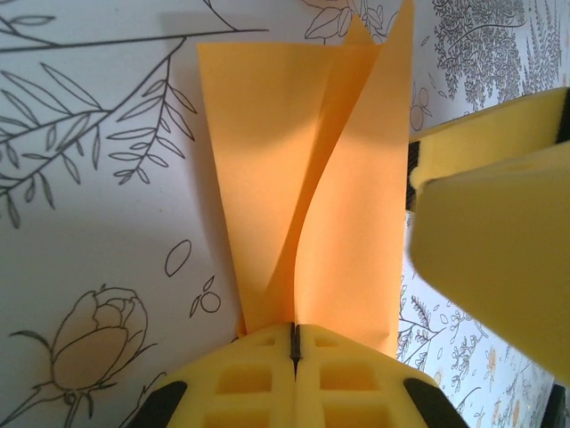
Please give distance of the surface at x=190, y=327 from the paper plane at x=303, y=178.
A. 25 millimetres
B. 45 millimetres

B.

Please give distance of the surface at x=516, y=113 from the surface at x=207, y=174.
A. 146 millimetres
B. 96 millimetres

B.

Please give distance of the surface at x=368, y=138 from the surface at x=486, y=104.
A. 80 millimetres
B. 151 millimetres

B.

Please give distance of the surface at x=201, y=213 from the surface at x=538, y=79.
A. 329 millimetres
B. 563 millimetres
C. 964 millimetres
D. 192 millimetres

A.

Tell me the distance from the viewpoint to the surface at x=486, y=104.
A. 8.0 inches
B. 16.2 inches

A.

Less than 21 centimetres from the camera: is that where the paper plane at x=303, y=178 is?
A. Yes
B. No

A.

